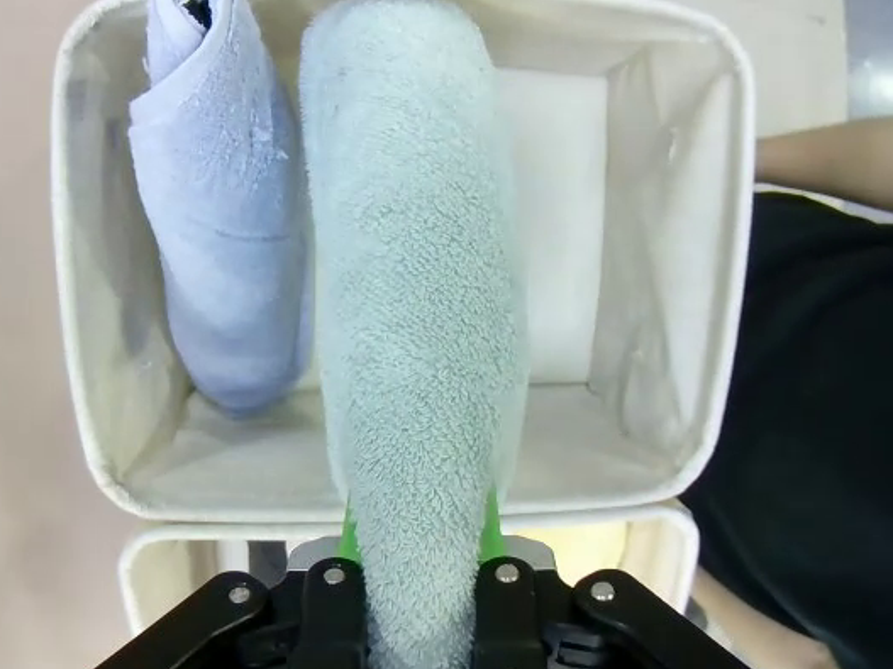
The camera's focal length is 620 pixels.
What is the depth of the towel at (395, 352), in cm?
14.2
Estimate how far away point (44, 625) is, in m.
0.418
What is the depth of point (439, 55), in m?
0.158
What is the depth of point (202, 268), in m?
0.242
